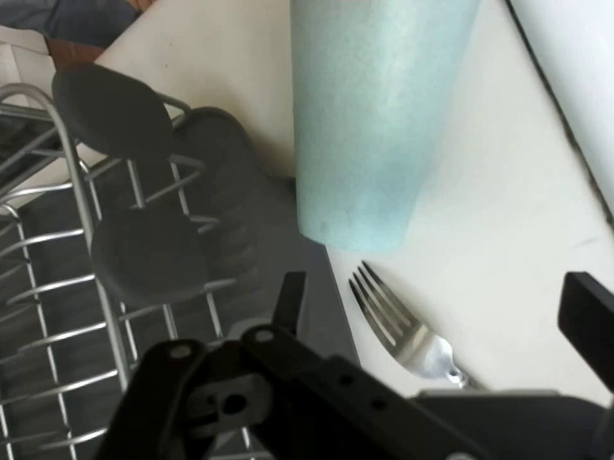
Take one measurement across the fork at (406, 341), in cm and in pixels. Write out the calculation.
True size ≈ 2.5 cm
Edges: (393, 356), (424, 323)
Size in pixels = √((424 − 393)² + (356 − 323)²) = 45 px
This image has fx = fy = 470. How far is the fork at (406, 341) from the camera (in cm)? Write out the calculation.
Depth = focal length × true size / size in pixels = 470 × 2.5 / 45 = 26.1 cm
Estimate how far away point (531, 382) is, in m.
0.231
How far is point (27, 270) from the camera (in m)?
0.347
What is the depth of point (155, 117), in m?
0.211
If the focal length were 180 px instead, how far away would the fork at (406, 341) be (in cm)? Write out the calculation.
Depth = focal length × true size / size in pixels = 180 × 2.5 / 45 = 10.0 cm
